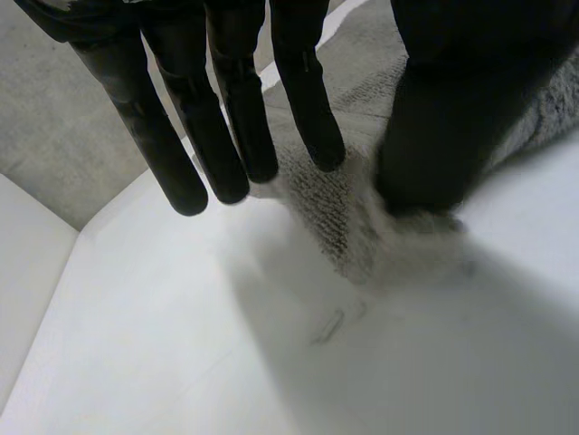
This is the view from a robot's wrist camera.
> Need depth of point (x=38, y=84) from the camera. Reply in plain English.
It's about 542 millimetres away.
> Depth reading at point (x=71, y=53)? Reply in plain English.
The depth is 542 millimetres.
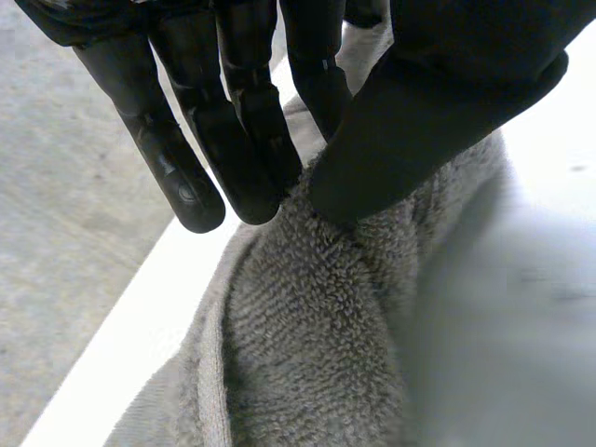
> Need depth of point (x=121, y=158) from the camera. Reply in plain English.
It's about 686 millimetres away.
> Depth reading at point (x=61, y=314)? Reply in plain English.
The depth is 602 millimetres.
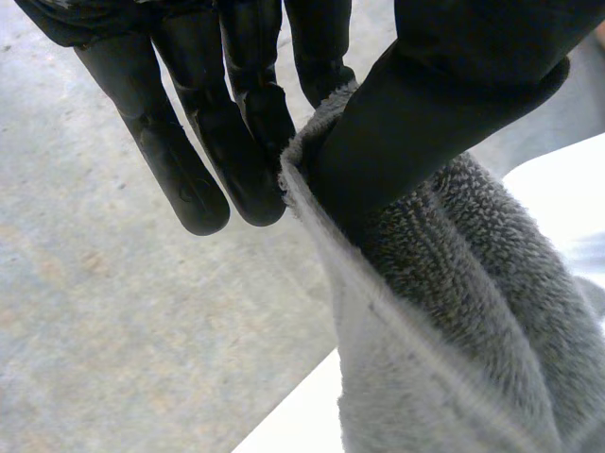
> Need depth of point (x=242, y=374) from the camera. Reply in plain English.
It's about 659 millimetres away.
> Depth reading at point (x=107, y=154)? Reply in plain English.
The depth is 644 millimetres.
